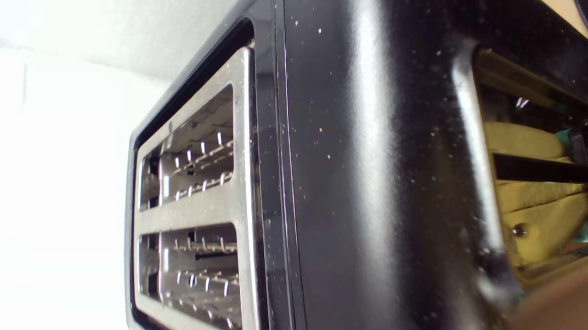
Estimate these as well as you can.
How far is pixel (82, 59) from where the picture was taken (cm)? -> 40.1 centimetres
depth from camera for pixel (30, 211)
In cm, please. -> 31.6 centimetres
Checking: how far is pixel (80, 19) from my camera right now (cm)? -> 34.9 centimetres
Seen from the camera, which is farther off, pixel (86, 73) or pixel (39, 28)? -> pixel (86, 73)
